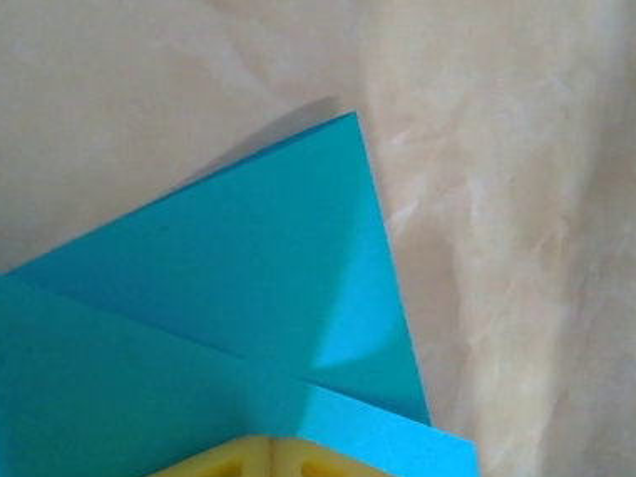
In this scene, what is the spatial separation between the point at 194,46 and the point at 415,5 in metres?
0.05

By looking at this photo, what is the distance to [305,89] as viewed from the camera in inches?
3.99

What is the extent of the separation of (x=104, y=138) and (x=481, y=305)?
9.0cm

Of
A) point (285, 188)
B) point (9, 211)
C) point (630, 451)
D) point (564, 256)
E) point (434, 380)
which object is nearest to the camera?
point (9, 211)

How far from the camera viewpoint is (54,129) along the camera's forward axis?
0.07 meters

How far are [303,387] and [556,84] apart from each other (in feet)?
0.34

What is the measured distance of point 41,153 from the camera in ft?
0.24

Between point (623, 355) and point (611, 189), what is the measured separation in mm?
49

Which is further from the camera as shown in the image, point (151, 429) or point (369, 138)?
point (369, 138)

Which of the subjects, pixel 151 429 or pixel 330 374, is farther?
pixel 330 374

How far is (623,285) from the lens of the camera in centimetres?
19.3

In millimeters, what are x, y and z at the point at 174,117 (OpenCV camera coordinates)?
(-19, -16, 85)

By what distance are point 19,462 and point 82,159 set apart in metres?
0.03

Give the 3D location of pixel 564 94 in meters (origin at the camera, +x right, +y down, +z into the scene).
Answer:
(0.059, -0.035, 0.163)

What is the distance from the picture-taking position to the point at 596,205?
0.18 meters

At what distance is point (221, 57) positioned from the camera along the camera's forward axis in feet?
0.29

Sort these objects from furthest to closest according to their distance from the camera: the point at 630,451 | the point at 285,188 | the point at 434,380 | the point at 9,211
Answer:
the point at 630,451 → the point at 434,380 → the point at 285,188 → the point at 9,211

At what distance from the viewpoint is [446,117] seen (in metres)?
0.13

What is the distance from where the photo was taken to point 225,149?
0.09 meters

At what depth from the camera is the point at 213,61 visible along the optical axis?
3.49 inches

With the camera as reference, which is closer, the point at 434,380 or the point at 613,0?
the point at 434,380

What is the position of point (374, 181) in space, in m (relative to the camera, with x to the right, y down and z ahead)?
(0.009, -0.010, 0.114)
